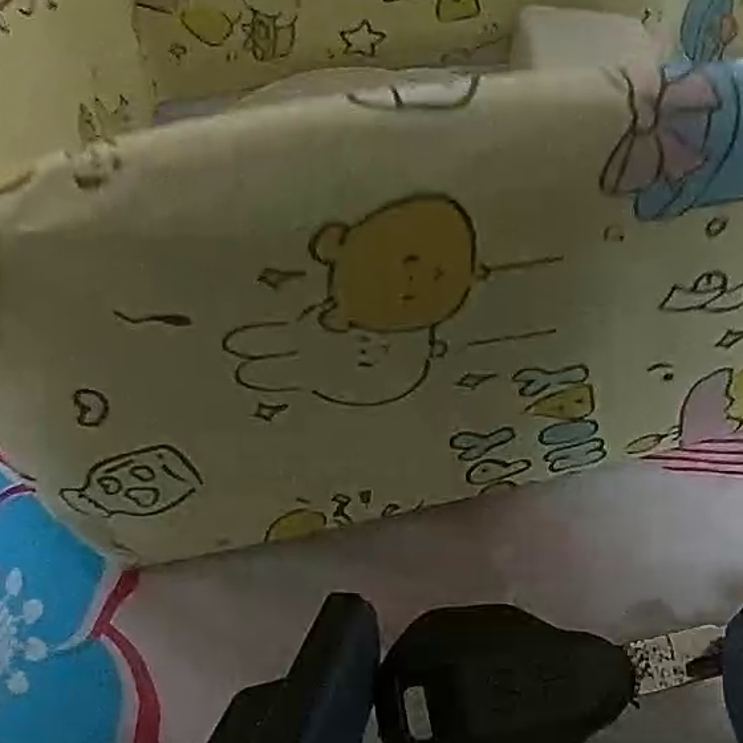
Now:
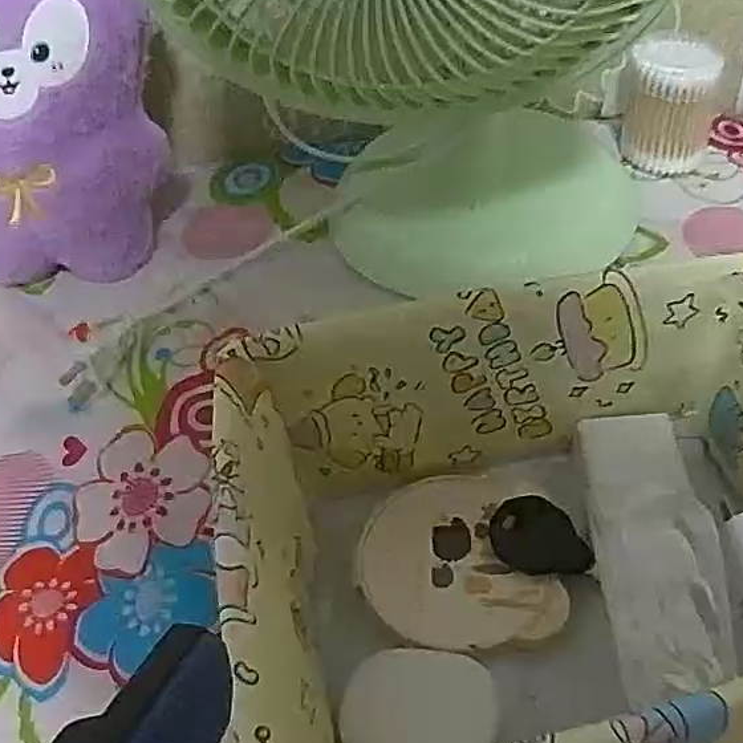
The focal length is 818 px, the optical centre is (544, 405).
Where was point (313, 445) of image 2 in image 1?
[165, 4]
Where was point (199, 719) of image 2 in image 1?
on the gripper
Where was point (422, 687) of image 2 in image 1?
hidden
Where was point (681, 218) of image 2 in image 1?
out of view
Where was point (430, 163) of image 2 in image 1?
out of view
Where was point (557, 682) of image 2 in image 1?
hidden
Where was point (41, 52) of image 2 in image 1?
out of view
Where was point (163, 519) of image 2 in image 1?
out of view
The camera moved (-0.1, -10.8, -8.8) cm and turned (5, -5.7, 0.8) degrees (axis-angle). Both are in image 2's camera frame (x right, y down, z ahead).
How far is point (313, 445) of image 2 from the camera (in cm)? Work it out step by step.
Match in image 1: (165, 4)
Lens distortion: too large to triangulate
Estimated depth: about 29.5 cm
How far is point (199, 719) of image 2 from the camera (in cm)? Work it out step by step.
Match in image 1: it moves with the camera, so can't triangulate
Estimated depth: about 10.0 cm
